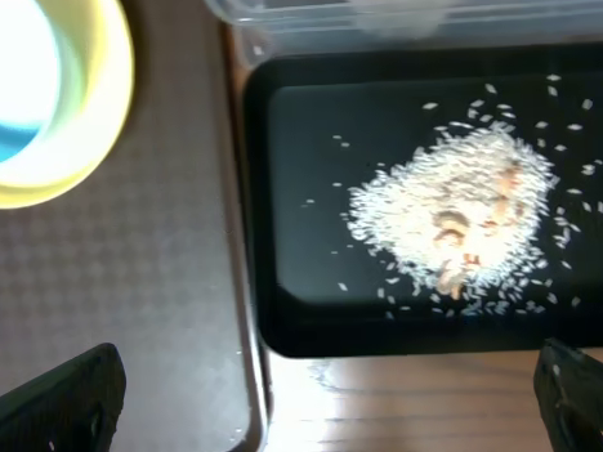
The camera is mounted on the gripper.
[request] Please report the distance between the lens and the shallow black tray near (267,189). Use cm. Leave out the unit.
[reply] 29.3
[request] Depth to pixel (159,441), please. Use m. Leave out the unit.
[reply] 0.330
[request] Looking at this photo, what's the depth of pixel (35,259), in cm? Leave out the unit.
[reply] 31.4
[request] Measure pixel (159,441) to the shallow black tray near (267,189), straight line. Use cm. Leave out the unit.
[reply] 21.5
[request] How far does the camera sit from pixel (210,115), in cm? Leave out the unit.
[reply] 29.1
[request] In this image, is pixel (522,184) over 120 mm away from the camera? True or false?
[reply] true
